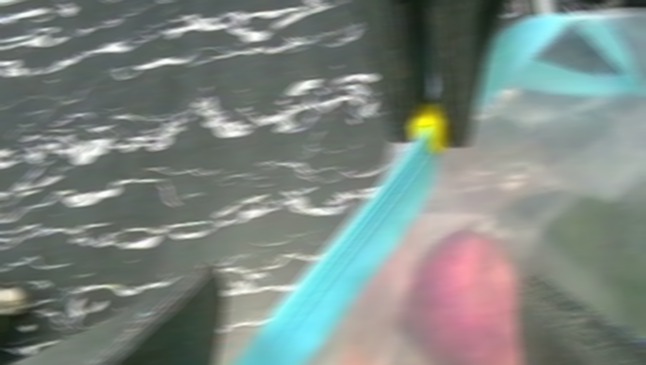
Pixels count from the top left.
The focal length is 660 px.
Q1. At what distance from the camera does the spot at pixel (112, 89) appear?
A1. 672 mm.

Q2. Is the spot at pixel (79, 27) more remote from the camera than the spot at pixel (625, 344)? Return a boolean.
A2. True

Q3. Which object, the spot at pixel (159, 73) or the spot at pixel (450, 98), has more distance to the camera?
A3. The spot at pixel (159, 73).

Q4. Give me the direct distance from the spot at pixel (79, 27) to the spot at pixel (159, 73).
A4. 139 mm.

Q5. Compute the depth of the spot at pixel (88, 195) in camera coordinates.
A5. 615 mm.

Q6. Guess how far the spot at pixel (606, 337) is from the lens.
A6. 99 mm.

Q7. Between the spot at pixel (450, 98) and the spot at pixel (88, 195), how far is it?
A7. 511 mm.

